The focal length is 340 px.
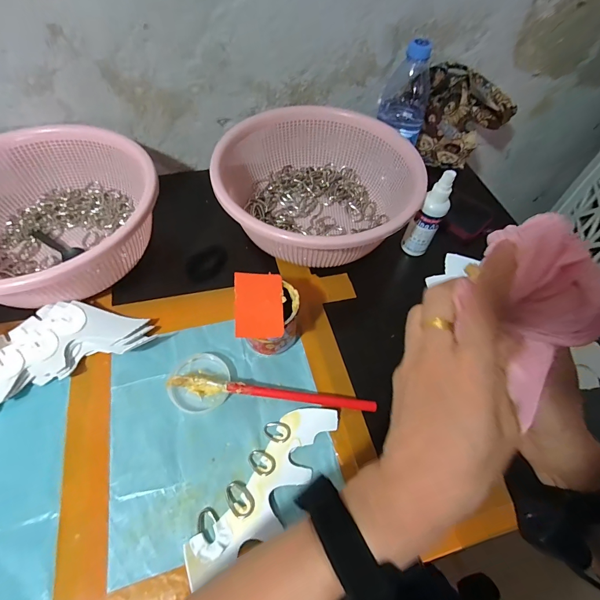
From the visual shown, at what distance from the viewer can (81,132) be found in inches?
17.41

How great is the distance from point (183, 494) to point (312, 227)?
14.88 inches

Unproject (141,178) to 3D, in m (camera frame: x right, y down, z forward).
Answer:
(-0.205, -0.157, 0.446)

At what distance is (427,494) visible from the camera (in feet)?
0.613

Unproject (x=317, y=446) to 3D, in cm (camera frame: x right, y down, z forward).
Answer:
(1.8, 15.2, 35.8)

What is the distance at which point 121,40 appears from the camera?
1.428ft

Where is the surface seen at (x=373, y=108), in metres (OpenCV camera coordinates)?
(0.124, -0.326, 0.585)

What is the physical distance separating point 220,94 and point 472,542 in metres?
0.637

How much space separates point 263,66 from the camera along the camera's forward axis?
0.502 meters

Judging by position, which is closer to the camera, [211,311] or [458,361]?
[458,361]

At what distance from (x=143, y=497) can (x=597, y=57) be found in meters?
0.999

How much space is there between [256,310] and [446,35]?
525 millimetres

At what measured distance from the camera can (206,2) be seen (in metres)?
0.426

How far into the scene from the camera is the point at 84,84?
1.520ft

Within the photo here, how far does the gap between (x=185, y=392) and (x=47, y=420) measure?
0.140 m

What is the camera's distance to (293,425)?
36.4cm

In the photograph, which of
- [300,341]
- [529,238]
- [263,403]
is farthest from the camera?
[300,341]

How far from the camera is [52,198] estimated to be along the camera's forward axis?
521 mm

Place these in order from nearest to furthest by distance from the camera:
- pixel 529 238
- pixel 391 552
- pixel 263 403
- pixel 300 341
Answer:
pixel 391 552, pixel 529 238, pixel 263 403, pixel 300 341

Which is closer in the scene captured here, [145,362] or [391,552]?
[391,552]

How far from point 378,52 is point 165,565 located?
2.266ft

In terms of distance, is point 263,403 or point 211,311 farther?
point 211,311

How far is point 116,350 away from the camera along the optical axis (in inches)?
15.58
